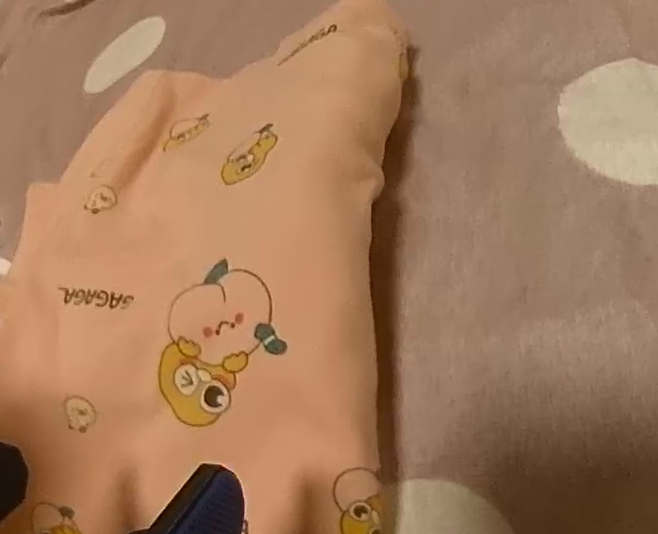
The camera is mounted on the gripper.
What's the depth to the spot at (83,126) (cm)? Reply in plain English.
From the viewpoint of this photo, the spot at (83,126) is 33.5 centimeters away.
Measure the straight-line distance from the spot at (644,350) to the spot at (83,126). Use cm. Reply in plain English.
The straight-line distance between the spot at (644,350) and the spot at (83,126) is 32.8 centimeters.
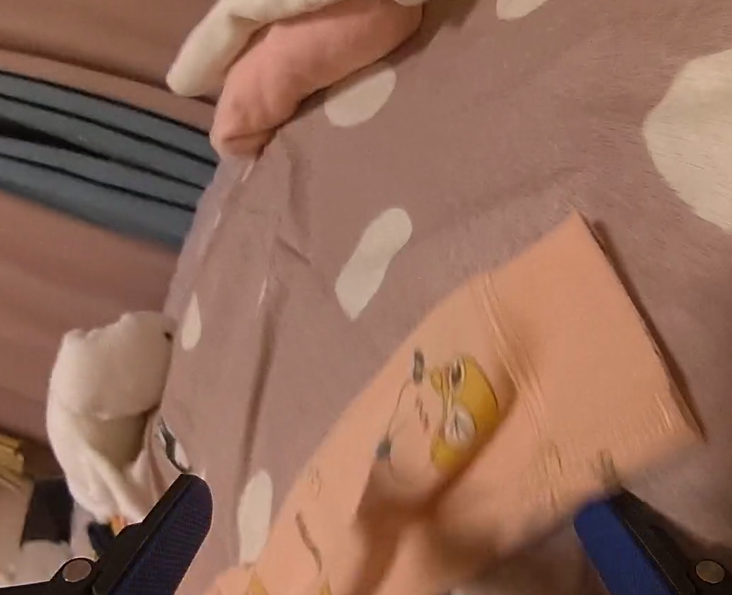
What's the depth to the spot at (84,264) (cm)? Reply in plain English.
From the viewpoint of this photo, the spot at (84,264) is 119.5 centimeters away.
Measure the straight-line distance from the spot at (413,222) to the spot at (635,86). Use cm. Reply in plain English.
The straight-line distance between the spot at (413,222) and the spot at (635,86) is 12.4 centimeters.
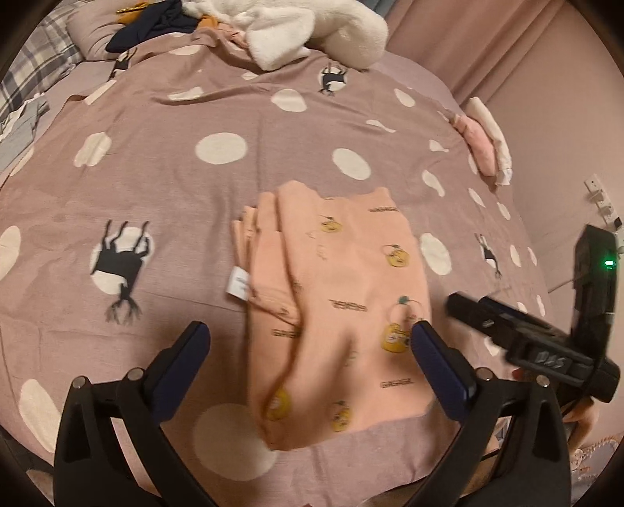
What's the depth to the spot at (325,48) (cm)? Reply in plain English.
From the viewpoint of this photo, the spot at (325,48) is 43.0 centimeters away.
Measure the straight-line distance from the spot at (366,385) to the spot at (117,187). Use cm. Reply in plain English.
The straight-line distance between the spot at (366,385) and the spot at (117,187) is 30.7 centimeters.
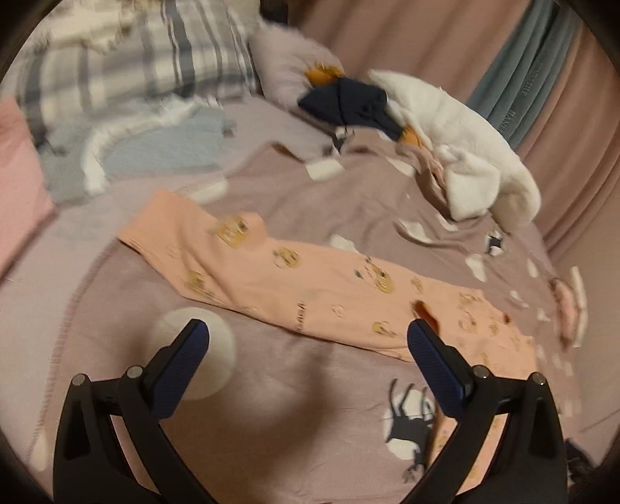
What's the depth to the spot at (395,231) (cm)? Reply in plain English.
From the viewpoint of this photo, the spot at (395,231) is 33.8 centimeters away.
Measure the straight-line distance from the spot at (227,317) to the spot at (195,200). Use cm. Reply in plain English.
The straight-line distance between the spot at (227,317) and the spot at (195,200) is 13.6 centimeters.
